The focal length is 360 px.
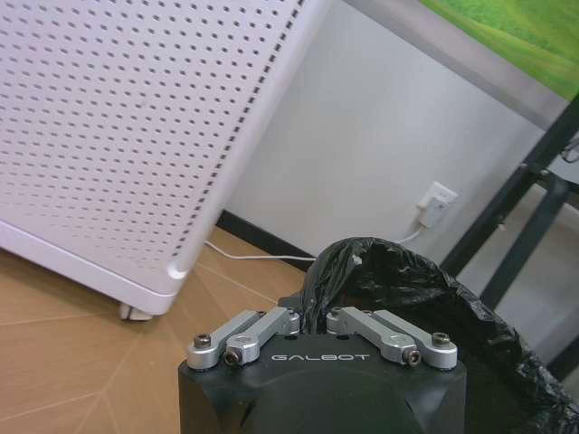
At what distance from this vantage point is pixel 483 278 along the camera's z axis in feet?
3.654

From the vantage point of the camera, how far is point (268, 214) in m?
1.061

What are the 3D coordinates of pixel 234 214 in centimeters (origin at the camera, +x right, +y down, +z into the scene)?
(-16.8, -2.5, 106.4)

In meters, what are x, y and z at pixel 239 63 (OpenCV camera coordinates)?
(-0.063, -0.194, 0.432)

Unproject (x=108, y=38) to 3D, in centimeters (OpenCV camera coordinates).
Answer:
(-22.0, -22.3, 42.5)

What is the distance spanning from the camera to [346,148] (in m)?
0.987

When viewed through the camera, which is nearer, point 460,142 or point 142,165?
point 142,165

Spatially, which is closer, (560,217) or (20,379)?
(20,379)

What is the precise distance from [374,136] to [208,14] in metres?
0.649

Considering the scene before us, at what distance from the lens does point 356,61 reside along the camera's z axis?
0.908m

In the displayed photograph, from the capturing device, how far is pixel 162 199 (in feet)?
1.625

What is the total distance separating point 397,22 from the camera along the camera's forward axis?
0.873 metres

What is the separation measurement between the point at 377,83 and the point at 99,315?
2.701 feet

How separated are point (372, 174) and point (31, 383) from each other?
863 mm

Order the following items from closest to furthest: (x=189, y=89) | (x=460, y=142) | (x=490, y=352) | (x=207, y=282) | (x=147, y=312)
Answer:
(x=490, y=352) < (x=189, y=89) < (x=147, y=312) < (x=207, y=282) < (x=460, y=142)

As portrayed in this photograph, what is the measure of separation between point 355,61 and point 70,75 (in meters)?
0.682

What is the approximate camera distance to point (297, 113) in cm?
95.8

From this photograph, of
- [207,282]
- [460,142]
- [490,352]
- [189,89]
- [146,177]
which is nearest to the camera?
[490,352]

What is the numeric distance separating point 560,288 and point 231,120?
119.7 centimetres

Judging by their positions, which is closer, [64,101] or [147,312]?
[64,101]

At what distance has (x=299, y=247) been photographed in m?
1.095

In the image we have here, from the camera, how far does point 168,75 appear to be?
43.8cm

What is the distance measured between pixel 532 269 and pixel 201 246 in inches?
41.21
